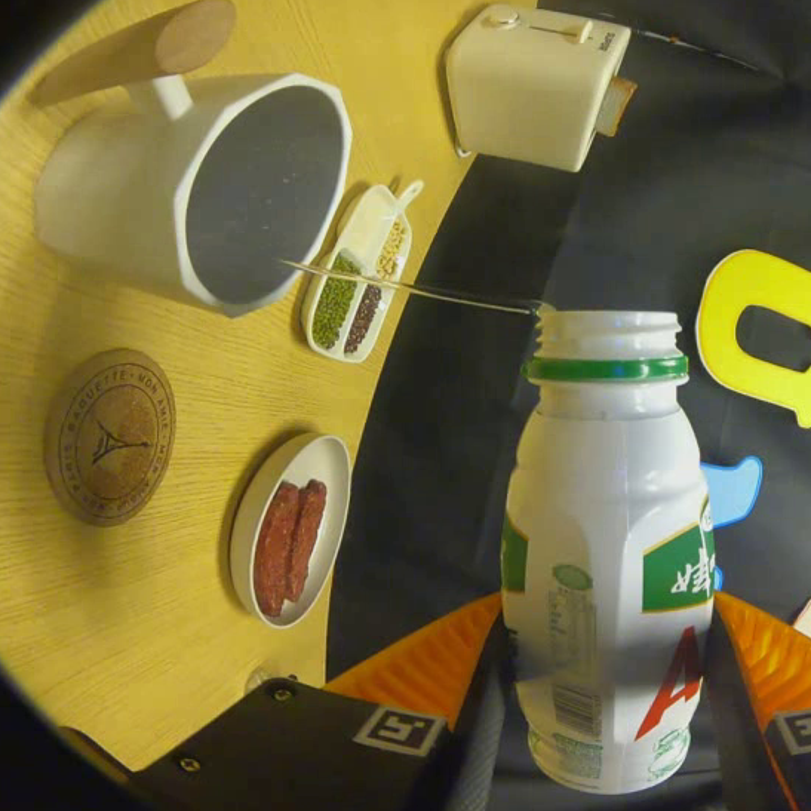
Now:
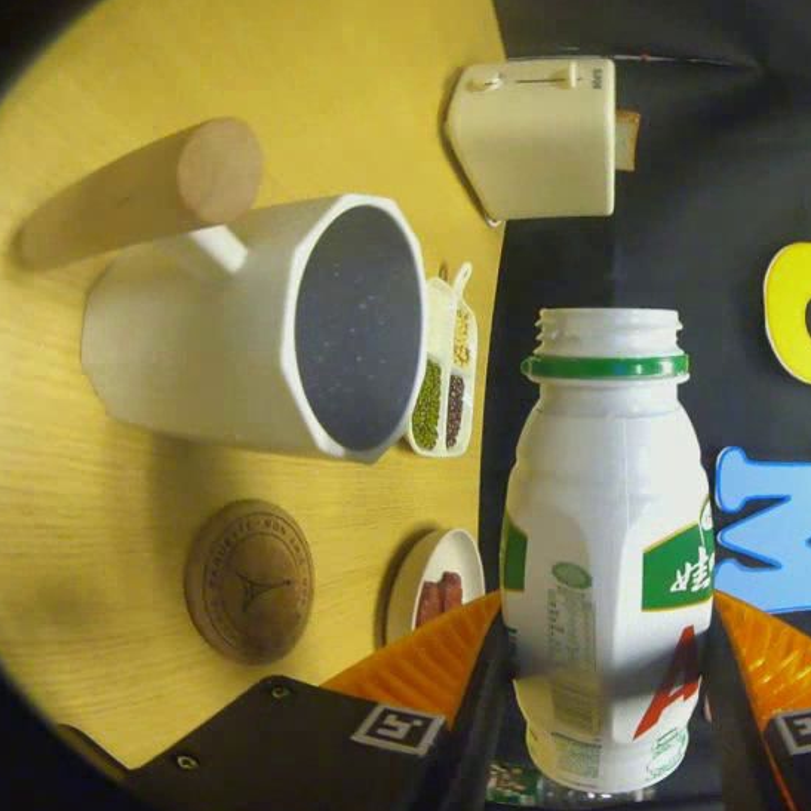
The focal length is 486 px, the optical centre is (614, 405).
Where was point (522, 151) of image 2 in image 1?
[511, 92]
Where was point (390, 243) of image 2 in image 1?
[327, 129]
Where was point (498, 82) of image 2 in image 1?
[513, 23]
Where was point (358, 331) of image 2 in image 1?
[268, 204]
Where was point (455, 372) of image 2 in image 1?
[375, 282]
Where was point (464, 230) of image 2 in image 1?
[431, 152]
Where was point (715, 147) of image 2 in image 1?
[708, 140]
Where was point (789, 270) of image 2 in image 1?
[736, 273]
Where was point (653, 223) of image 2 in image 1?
[617, 192]
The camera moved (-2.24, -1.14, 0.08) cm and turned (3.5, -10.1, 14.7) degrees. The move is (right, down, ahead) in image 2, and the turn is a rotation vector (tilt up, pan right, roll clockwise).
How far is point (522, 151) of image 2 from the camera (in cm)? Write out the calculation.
In image 1: (511, 92)
Lens distortion: too large to triangulate
Depth by eye ≈ 40.3 cm
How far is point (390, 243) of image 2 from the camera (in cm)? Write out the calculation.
In image 1: (327, 129)
Lens distortion: too large to triangulate
Depth by eye ≈ 11.6 cm
